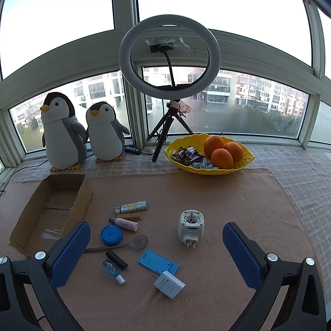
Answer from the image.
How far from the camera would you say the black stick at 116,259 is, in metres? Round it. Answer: Looks like 0.25 metres.
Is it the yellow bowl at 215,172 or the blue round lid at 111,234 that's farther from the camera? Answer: The yellow bowl, I'd say.
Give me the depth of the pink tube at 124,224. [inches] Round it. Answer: Somewhere near 13 inches.
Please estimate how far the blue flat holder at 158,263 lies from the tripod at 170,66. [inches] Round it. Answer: About 18 inches apart.
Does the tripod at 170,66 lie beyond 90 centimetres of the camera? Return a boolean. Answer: false
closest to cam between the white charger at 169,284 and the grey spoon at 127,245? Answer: The white charger is nearer the lens.
